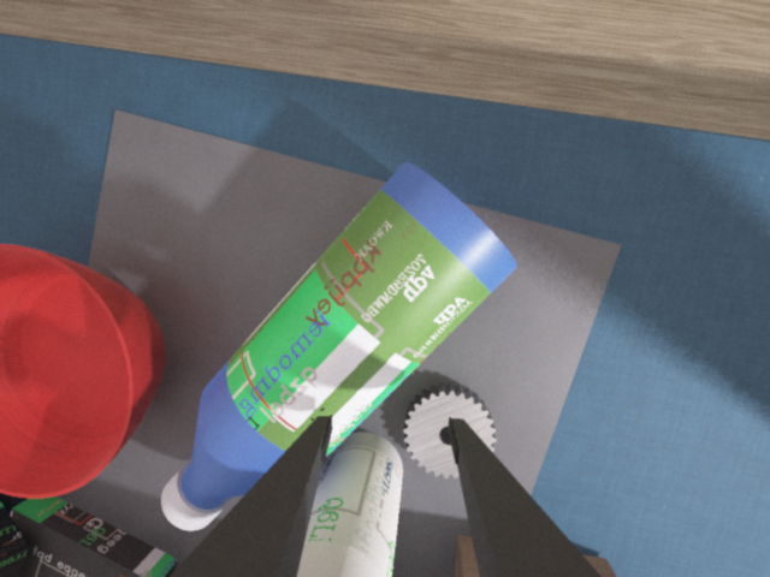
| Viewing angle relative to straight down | 9 deg |
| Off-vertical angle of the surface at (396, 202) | 51 deg |
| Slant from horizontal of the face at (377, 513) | 90 deg |
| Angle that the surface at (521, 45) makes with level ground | 90 deg |
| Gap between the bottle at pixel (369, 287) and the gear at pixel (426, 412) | 0.022 m |
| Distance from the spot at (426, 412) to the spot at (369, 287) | 0.090 m |
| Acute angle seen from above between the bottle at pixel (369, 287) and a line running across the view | 47 deg |
